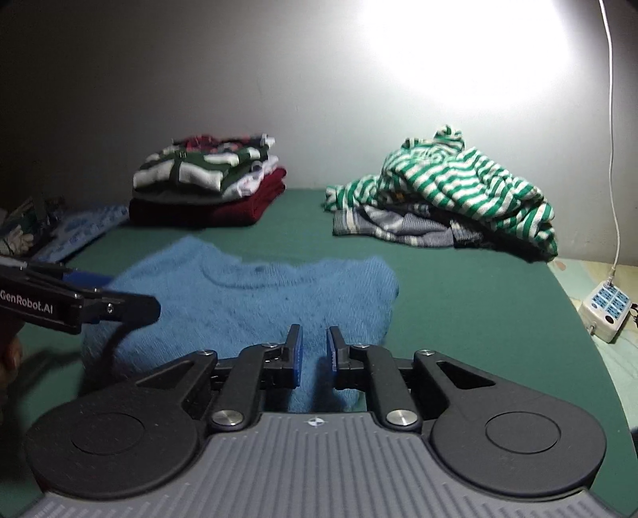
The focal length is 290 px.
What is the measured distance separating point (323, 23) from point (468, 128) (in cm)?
35.9

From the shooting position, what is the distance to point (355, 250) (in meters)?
0.39

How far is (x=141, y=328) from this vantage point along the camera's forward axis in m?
0.16

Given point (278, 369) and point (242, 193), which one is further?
point (242, 193)

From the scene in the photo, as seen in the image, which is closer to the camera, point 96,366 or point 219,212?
point 96,366

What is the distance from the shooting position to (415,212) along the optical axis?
1.388ft

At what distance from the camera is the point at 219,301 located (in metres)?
0.18

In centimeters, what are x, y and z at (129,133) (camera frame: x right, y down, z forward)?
(-51.3, -34.2, 64.5)

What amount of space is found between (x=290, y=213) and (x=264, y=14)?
43.8 centimetres

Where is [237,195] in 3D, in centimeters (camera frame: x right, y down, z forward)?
(-12.5, -9.9, 45.2)

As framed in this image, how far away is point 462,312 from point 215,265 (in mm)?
238

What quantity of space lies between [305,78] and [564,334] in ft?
1.98

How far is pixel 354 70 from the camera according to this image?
496 millimetres

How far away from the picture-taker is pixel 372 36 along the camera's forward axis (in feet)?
1.48

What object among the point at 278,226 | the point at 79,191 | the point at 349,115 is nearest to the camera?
the point at 278,226

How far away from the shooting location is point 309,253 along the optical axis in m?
0.39

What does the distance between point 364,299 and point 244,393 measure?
147 millimetres

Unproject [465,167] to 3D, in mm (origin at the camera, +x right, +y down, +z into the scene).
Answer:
(237, -144, 415)

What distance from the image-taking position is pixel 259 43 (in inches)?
19.40

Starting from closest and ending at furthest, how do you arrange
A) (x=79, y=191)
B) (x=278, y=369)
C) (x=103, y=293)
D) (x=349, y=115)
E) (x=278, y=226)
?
1. (x=278, y=369)
2. (x=103, y=293)
3. (x=278, y=226)
4. (x=349, y=115)
5. (x=79, y=191)

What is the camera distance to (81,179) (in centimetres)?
75.0

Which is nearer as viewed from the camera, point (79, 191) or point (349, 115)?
point (349, 115)

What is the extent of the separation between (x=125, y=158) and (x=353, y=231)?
2.288 feet
